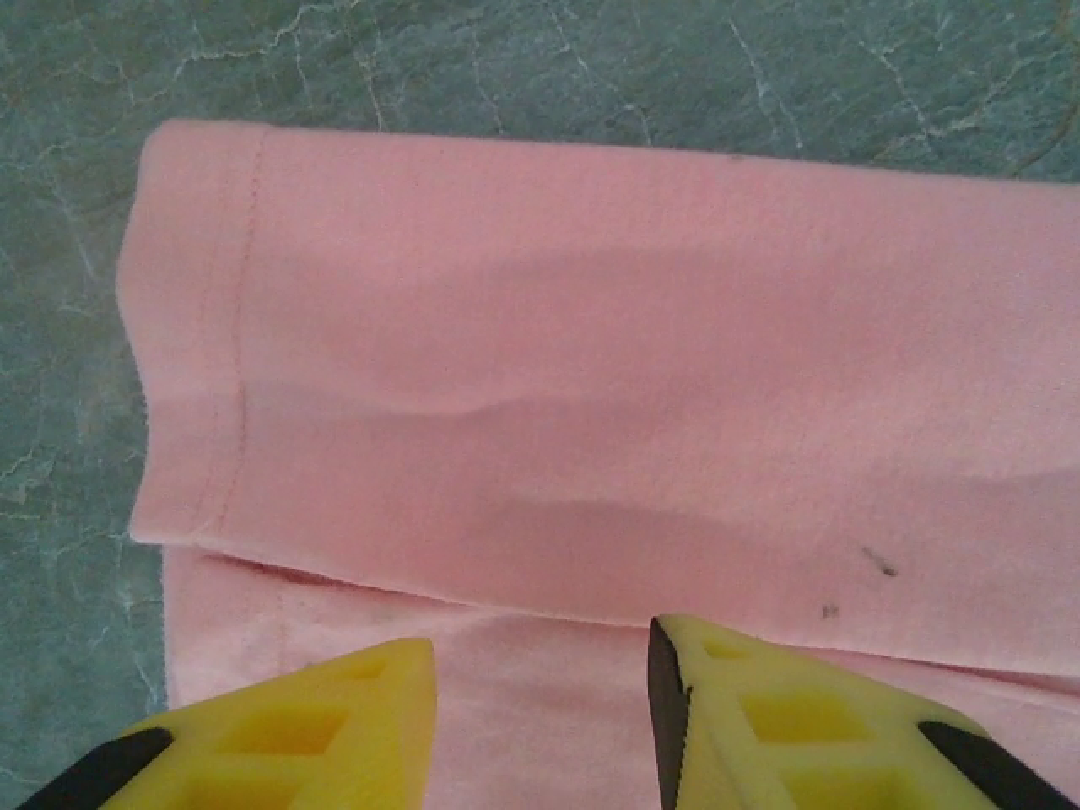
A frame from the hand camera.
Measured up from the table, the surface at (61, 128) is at 0.0 cm.
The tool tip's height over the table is 3.8 cm.
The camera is 12.8 cm above the table.
